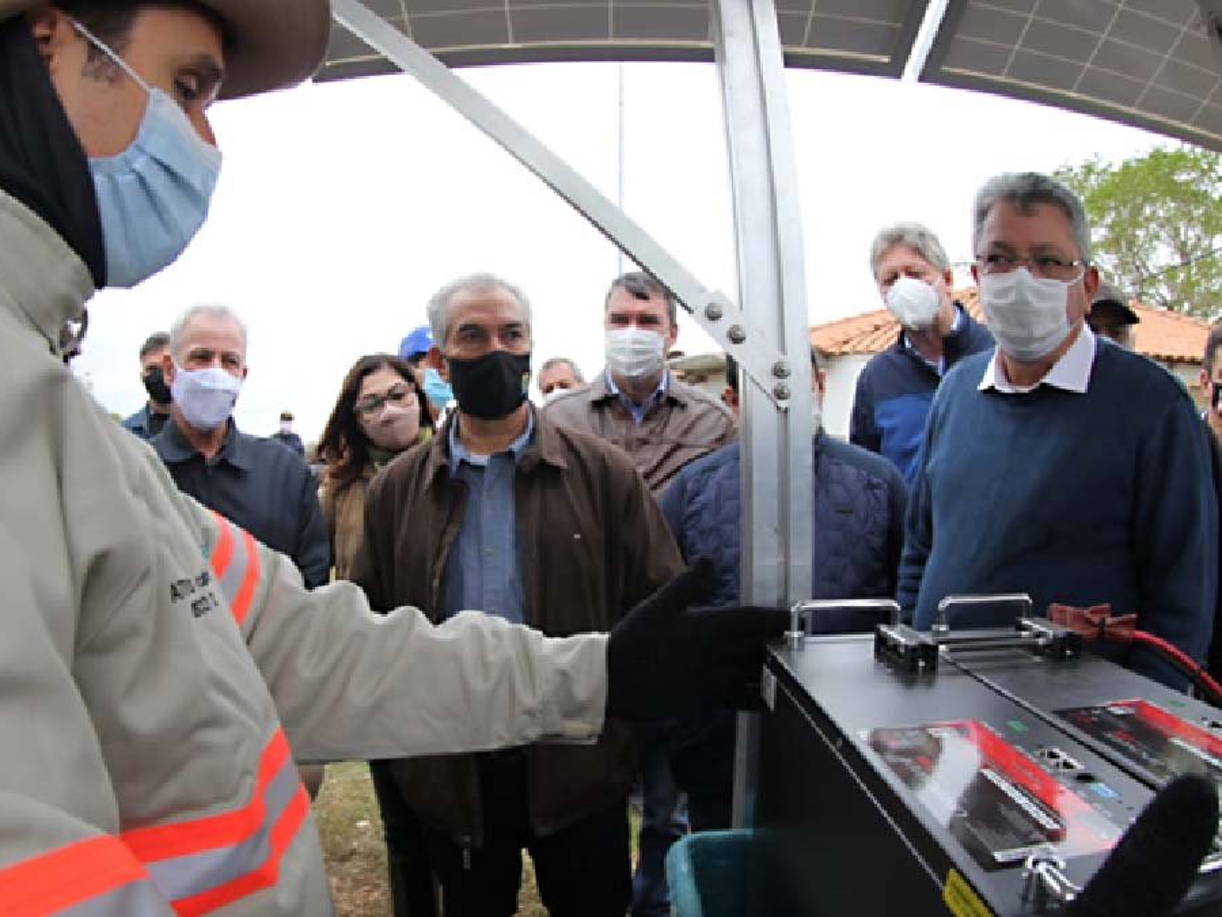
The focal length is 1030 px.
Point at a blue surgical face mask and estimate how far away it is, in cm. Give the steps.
Pixel: (151, 188)
Opposite edges: (139, 283), (158, 90)
Apparent span = sqrt((158 - 139)^2 + (283 - 90)^2) = 194 px
True span: about 15.3 cm
Distance from the camera = focal length * true span / apparent span = 1030 * 15.3 / 194 = 81.2 cm
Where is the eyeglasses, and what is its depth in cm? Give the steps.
Pixel: (1032, 262)
Opposite edges: (979, 261), (1086, 266)
Apparent span = sqrt((1086 - 979)^2 + (266 - 261)^2) = 107 px
True span: about 14.1 cm
Distance from the camera = focal length * true span / apparent span = 1030 * 14.1 / 107 = 135.7 cm
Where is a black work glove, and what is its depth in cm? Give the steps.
Pixel: (687, 651)
Opposite edges: (608, 682), (786, 613)
Apparent span = sqrt((786 - 608)^2 + (682 - 613)^2) = 191 px
True span: about 19.1 cm
Distance from the camera = focal length * true span / apparent span = 1030 * 19.1 / 191 = 103.0 cm
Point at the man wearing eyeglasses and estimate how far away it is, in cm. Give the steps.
Pixel: (1061, 447)
Opposite edges: (1002, 178), (1134, 667)
Apparent span = sqrt((1134 - 1002)^2 + (667 - 178)^2) = 507 px
True span: about 63.4 cm
Distance from the camera = focal length * true span / apparent span = 1030 * 63.4 / 507 = 128.8 cm
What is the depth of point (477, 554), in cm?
147.8
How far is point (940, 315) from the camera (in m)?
1.917
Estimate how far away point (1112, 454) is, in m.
1.248
